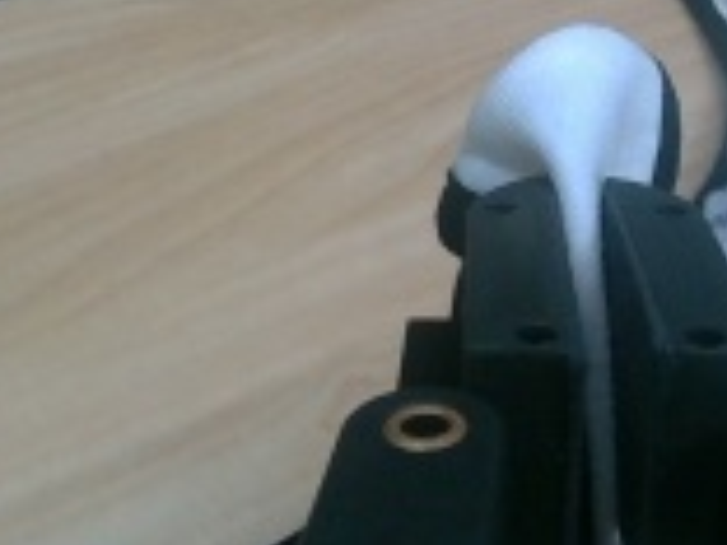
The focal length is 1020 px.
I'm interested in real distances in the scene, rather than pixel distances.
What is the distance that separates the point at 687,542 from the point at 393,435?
1.01 inches

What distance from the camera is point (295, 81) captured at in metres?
0.297

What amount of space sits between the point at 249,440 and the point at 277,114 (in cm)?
10.6

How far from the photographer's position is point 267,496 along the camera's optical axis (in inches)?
8.23

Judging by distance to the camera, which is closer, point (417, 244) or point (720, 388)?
point (720, 388)

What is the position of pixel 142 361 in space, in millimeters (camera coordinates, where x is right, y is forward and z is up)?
(-48, 232, -19)

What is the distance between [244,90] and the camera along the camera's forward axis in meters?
0.296

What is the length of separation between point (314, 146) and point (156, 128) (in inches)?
1.76

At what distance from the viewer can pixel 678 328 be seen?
75mm

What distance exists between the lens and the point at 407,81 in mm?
296

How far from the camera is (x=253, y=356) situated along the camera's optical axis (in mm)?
232

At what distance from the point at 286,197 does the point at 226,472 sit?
3.12 inches

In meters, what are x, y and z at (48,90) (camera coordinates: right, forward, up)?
(-0.089, 0.298, 0.053)

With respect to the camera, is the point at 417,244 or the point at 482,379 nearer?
the point at 482,379

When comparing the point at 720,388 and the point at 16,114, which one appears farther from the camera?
the point at 16,114

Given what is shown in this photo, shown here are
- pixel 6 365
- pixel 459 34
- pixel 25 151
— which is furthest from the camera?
pixel 459 34

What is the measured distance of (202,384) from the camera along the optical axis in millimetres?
228

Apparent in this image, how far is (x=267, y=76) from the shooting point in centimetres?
30.0

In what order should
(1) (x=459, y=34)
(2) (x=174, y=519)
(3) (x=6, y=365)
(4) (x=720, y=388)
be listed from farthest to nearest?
1. (1) (x=459, y=34)
2. (3) (x=6, y=365)
3. (2) (x=174, y=519)
4. (4) (x=720, y=388)

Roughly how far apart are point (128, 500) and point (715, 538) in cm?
15.4

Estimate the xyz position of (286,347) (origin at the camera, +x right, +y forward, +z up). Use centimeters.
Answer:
(-1.7, 23.3, -1.6)

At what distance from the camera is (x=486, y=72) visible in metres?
0.299

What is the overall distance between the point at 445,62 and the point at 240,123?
0.211 feet
